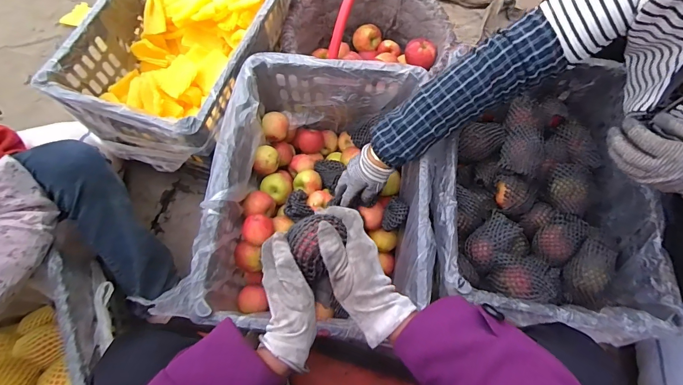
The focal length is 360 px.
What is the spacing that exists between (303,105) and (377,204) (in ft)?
0.942

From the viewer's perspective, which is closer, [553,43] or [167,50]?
[553,43]

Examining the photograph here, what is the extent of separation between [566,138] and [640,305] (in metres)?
0.329

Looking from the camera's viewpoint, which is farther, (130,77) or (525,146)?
(130,77)

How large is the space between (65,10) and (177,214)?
0.834 meters

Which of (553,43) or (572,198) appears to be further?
(572,198)

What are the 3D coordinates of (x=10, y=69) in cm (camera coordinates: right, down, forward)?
(-97.9, -36.3, 107.8)

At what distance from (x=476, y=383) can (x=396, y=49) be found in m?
0.871

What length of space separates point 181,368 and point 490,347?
11.99 inches

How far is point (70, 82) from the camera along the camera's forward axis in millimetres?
752

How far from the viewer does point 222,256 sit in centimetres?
60.2

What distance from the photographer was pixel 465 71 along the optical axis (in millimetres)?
542

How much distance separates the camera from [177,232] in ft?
2.991

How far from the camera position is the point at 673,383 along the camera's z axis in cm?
62.4

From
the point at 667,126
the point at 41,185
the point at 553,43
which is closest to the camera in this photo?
the point at 667,126

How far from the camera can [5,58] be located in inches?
42.73

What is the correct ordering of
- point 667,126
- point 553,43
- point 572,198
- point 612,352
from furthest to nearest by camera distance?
point 612,352
point 572,198
point 553,43
point 667,126

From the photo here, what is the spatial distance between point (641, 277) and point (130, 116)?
913 millimetres

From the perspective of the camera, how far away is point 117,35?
81.5cm

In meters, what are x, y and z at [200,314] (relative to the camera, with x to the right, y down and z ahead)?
(-0.206, 0.177, 0.531)

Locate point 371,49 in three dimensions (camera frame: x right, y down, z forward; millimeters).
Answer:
(84, -402, 1024)

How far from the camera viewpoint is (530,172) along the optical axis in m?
0.649

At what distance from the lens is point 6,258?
1.739 feet
